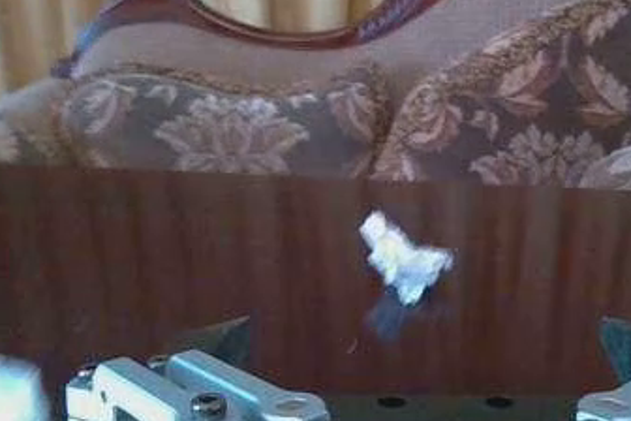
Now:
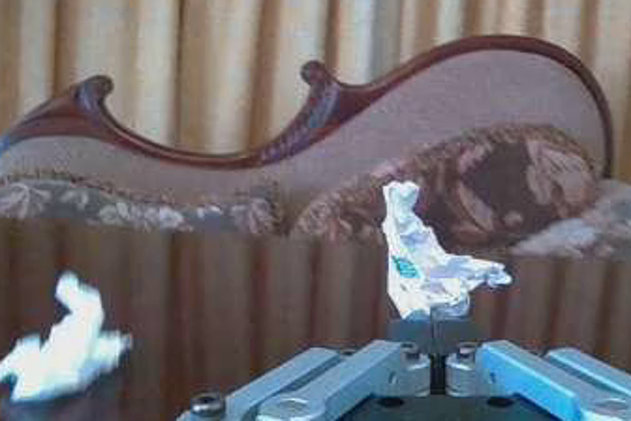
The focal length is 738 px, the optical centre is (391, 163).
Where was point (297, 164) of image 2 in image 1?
[400, 40]
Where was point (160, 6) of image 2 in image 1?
out of view
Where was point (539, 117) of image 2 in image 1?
out of view
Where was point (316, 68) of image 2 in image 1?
out of view
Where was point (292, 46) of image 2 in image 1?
out of view
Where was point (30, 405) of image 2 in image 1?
out of view
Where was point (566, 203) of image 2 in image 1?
out of view
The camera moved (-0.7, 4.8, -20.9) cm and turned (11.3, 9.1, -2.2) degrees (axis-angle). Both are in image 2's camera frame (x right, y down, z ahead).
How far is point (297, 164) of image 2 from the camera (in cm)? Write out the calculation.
In image 1: (400, 40)
Lens distortion: small
Corrected for the turn = (400, 40) rotated by (-11.3, -9.1, 2.2) degrees = (284, 185)
Disparity in y = 185 - 164 = 21 px
Pixels from centre = 185 - 163 = 22 px
Depth = (focal length * move down - pixels from centre * move ahead) / disparity = (738 * 4.8 - 22 * (-20.9)) / 21 = (3542.4 - (-459.8)) / 21 = 4002.2 / 21 = 190.6 cm
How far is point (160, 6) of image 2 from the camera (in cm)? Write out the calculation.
In image 1: out of view, so can't triangulate
Depth: about 238.5 cm
